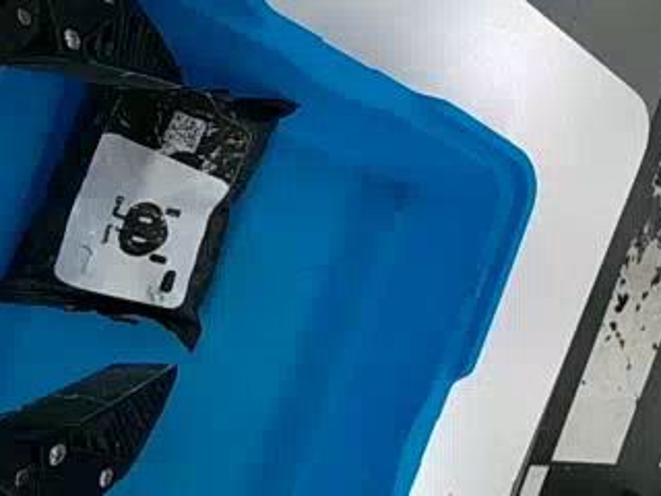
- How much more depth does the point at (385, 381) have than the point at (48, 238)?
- approx. 0.077 metres
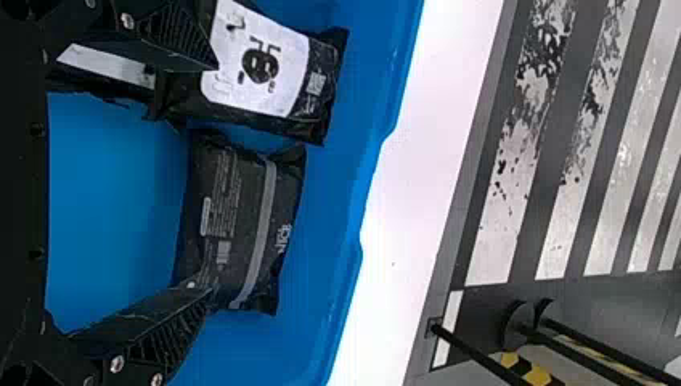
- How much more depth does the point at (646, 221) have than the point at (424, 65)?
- approx. 2.829 metres
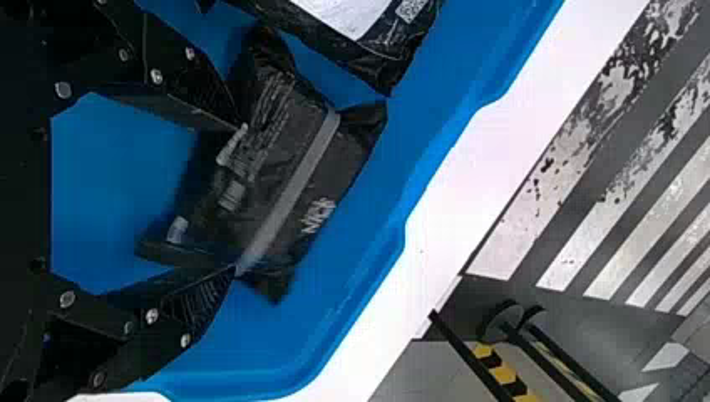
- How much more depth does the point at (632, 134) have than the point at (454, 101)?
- approx. 1.693 metres
